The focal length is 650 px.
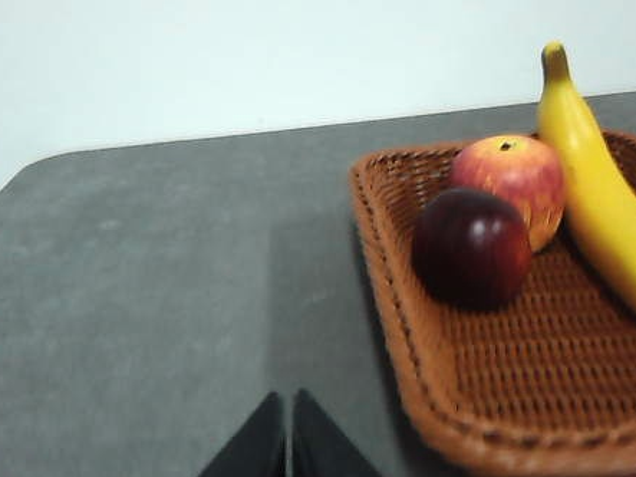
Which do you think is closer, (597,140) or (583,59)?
(597,140)

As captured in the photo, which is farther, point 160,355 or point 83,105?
point 83,105

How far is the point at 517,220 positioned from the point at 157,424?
21.4 cm

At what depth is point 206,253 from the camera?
1.570ft

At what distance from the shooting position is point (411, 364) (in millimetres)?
255

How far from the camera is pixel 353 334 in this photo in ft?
1.229

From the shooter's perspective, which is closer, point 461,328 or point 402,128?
point 461,328

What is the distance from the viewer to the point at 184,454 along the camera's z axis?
0.983 feet

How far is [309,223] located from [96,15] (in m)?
0.339

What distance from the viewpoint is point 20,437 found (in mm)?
318

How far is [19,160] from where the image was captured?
28.20 inches

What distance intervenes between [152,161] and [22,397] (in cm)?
37.6

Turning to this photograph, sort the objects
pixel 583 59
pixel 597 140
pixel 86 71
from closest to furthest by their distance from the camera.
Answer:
pixel 597 140, pixel 86 71, pixel 583 59

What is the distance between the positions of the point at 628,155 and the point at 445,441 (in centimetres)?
29.9

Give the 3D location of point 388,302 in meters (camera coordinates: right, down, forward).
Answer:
(0.031, 0.029, 0.292)

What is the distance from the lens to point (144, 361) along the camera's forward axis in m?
0.367

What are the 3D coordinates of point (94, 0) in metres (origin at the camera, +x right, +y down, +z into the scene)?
(-0.224, -0.238, 0.653)

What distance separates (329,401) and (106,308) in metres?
0.176

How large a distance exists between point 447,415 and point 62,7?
0.600 meters

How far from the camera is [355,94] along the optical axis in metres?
0.721

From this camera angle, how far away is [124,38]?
0.671m

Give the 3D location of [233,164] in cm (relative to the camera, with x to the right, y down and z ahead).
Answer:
(-8.5, -7.4, 64.9)

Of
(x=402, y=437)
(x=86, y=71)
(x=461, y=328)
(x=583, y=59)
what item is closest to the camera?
(x=402, y=437)
